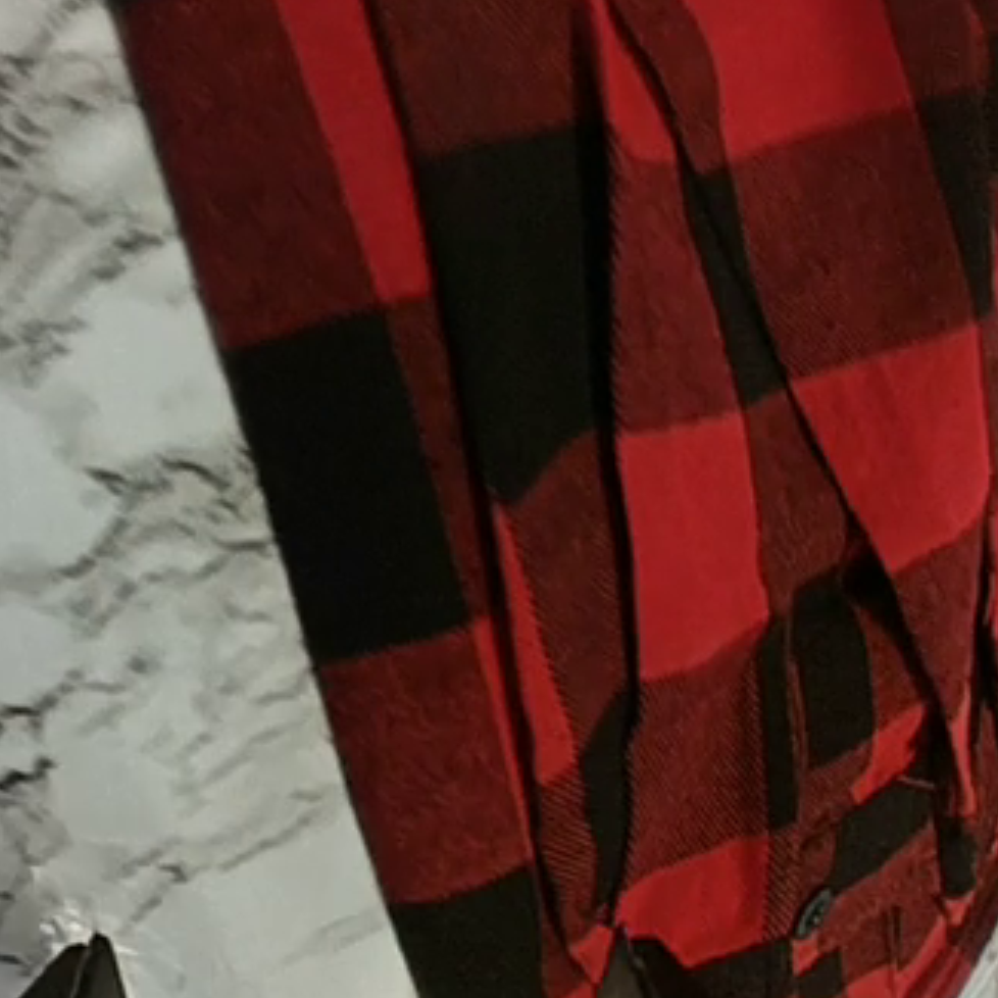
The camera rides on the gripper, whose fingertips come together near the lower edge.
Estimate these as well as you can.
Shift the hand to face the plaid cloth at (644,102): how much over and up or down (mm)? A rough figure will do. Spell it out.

Thirty-eight millimetres right / seventy-six millimetres up

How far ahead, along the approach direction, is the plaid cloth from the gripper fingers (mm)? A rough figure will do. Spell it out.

Seventy-six millimetres

